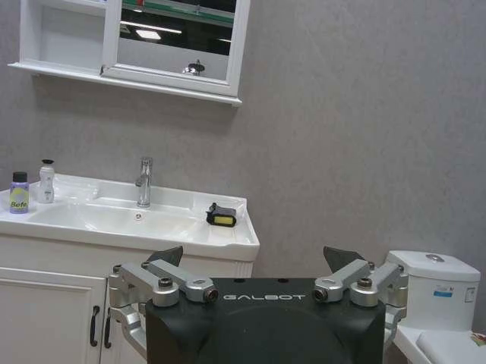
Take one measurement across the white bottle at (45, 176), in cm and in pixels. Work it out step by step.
Actual span ~ 14.7 cm
Endpoints: (45, 203), (46, 159)
Span in the image = sqrt((46 - 45)**2 + (203 - 159)**2) = 44 px
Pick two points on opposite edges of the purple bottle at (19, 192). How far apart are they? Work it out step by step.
Actual span ~ 12.1 cm
Endpoints: (19, 171), (19, 213)
Span in the image = 213 - 171 = 42 px
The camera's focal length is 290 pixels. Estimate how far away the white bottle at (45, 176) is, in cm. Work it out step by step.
Distance = focal length * actual span / span in the image = 290 * 14.7 / 44 = 96.9 cm
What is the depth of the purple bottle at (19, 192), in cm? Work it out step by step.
Distance = focal length * actual span / span in the image = 290 * 12.1 / 42 = 83.5 cm
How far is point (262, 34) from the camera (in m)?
1.095
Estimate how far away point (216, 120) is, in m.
1.142
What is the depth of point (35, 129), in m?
1.093
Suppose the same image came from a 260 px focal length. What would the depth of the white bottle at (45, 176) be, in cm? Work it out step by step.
Distance = focal length * actual span / span in the image = 260 * 14.7 / 44 = 86.9 cm
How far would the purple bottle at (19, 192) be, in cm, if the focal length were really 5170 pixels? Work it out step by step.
Distance = focal length * actual span / span in the image = 5170 * 12.1 / 42 = 1489.5 cm
